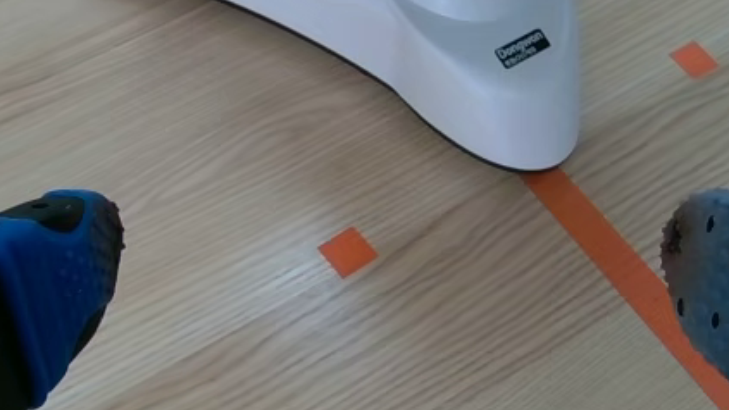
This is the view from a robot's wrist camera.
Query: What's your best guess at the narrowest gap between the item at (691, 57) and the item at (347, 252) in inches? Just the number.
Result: 7.7
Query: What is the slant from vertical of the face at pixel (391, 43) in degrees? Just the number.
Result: 12
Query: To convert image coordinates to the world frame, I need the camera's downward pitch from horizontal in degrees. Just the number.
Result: 60
